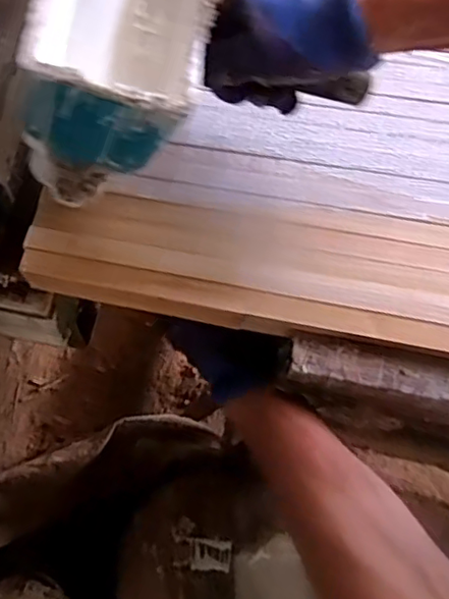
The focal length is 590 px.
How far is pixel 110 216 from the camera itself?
44.9cm

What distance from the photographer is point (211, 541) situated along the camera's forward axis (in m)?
0.78

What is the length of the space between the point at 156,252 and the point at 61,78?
171 millimetres

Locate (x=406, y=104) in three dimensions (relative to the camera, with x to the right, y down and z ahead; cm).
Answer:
(14.8, -16.4, 49.7)

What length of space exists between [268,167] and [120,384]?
0.92 m

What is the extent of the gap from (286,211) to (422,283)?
10.7 centimetres

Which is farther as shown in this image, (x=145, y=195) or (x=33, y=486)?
(x=33, y=486)

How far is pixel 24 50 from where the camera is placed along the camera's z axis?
0.29 m

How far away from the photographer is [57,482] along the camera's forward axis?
3.240ft

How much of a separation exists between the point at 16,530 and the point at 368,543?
80.0 centimetres

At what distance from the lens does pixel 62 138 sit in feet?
1.15

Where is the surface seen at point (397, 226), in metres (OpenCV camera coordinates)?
(0.124, -0.057, 0.457)

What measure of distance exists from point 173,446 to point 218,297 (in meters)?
0.59

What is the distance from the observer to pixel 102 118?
0.33 metres

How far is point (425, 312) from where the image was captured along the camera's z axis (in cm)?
44.0

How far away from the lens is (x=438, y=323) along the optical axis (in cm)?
43.9

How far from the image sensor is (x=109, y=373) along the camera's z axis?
1307 mm

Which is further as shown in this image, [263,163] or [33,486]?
[33,486]

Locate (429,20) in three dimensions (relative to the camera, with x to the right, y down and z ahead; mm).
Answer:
(117, -163, 343)

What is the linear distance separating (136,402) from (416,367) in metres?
0.93
